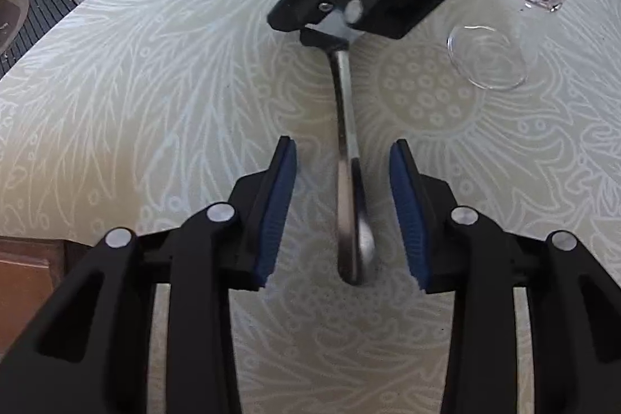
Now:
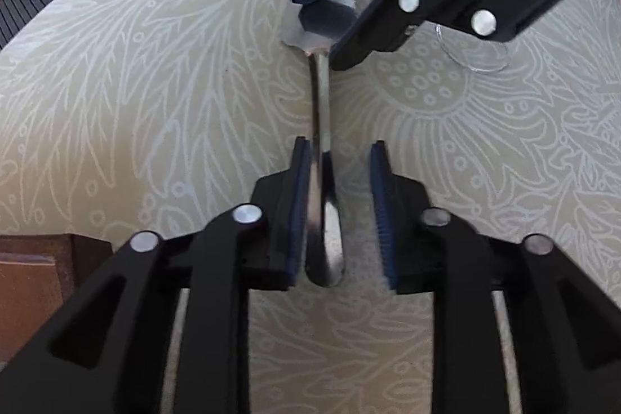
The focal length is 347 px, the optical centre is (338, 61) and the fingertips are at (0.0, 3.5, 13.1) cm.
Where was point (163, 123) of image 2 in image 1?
[164, 137]
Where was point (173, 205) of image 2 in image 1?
[168, 218]
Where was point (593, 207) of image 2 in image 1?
[612, 234]
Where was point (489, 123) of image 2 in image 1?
[501, 144]
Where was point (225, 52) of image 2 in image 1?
[227, 68]
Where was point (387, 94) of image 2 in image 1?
[391, 113]
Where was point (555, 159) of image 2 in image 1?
[572, 183]
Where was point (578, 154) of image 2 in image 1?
[598, 176]
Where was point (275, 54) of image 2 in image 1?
[277, 71]
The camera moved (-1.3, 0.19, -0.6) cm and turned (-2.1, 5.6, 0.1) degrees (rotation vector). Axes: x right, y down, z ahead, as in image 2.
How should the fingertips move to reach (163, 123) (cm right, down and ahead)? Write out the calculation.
Match in image 1: (164, 137)
Lens distortion: significant, but it mostly cancels in the depth
Without the rotation = (164, 137) rotated by (2.1, -5.6, -0.1) degrees = (121, 128)
Disparity in x = 121 - 163 = -42 px
Pixels from centre = 121 - 338 = -217 px
Depth = (focal length * move right - pixels from centre * move ahead) / disparity = (347 * (-1.3) - (-217) * (-0.6)) / (-42) = (-451.1 - 130.2) / (-42) = -581.3 / (-42) = 13.8 cm
Right of the camera ~ -7.8 cm
Down from the camera ~ 2.7 cm
From the fingertips = (right, down, depth) - fingertips = (-7.8, 2.7, 13.8) - (0.0, 3.5, 13.1) = (-7.8, -0.8, 0.7) cm
Between the fingers? no
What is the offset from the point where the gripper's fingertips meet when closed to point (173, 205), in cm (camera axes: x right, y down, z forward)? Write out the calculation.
Match in image 1: (168, 218)
Lens distortion: too large to triangulate
Estimated depth ~ 11.2 cm
Right of the camera ~ -6.3 cm
Down from the camera ~ 5.4 cm
From the fingertips = (right, down, depth) - fingertips = (-6.3, 5.4, 11.2) - (0.0, 3.5, 13.1) = (-6.3, 1.9, -1.9) cm
Between the fingers? no
